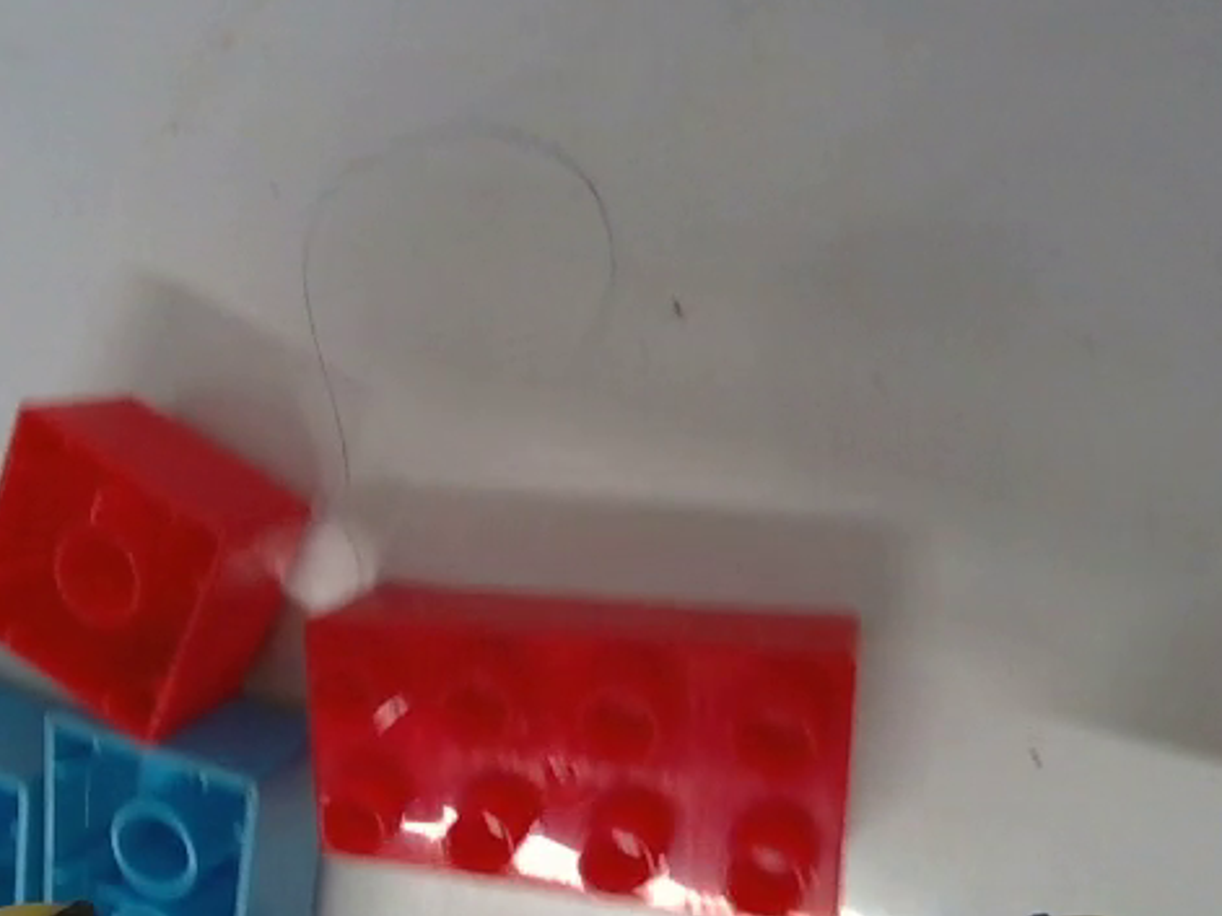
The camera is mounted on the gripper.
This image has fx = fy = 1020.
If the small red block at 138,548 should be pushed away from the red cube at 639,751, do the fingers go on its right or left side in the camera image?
right
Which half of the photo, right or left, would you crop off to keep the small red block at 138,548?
right
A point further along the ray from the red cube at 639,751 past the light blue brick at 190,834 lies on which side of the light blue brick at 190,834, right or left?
left
